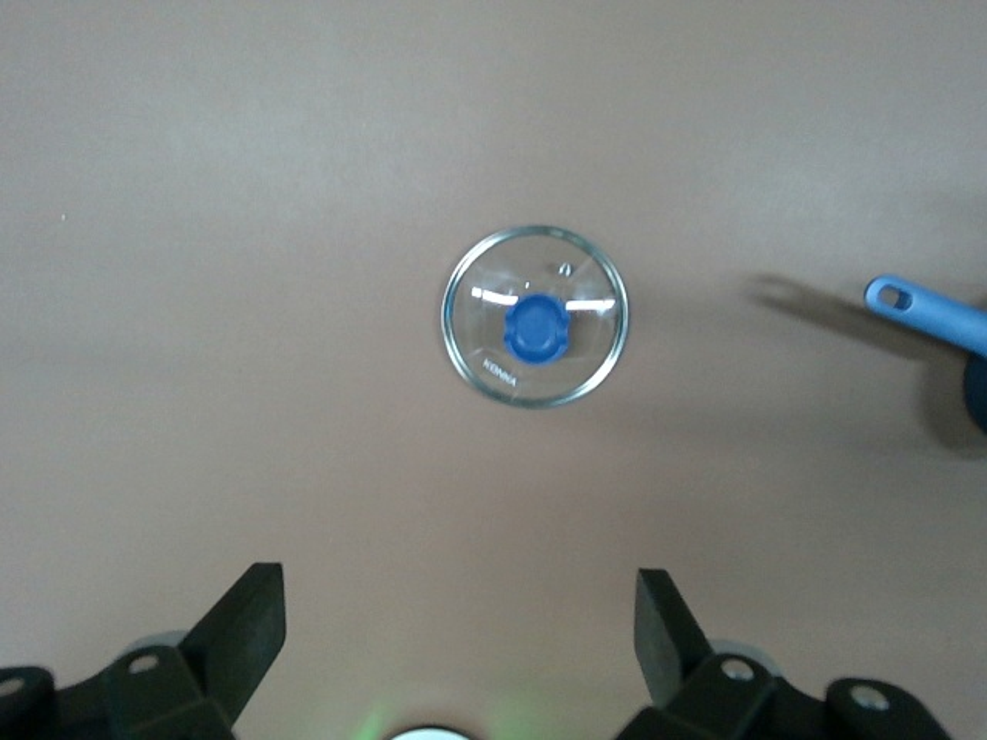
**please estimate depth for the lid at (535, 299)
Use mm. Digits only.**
509

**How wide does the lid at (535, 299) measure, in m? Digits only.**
0.174

